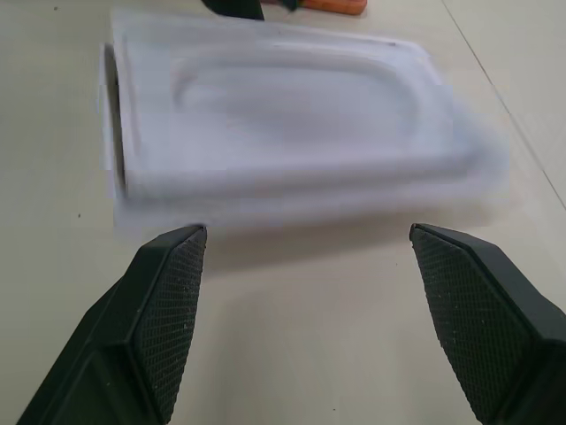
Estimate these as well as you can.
Q: Give me the range from the camera to the surface at [427, 230].
A: 92 millimeters
Q: ok so the surface at [440, 323] and the surface at [514, 297], which one is further away from the camera in this shot
A: the surface at [440, 323]
Q: Distance of the surface at [164, 258] from the lens?
A: 71 millimeters
Q: Calculate the distance from the surface at [164, 258] to the surface at [440, 323].
A: 67 millimeters
Q: Of the surface at [494, 387] and the surface at [451, 15], which lies nearer to the camera?
A: the surface at [494, 387]
Q: I'd like to know the distance between the surface at [427, 230] and the surface at [481, 305].
A: 28 millimeters
Q: Let me know the depth of the surface at [481, 305].
A: 67 millimeters
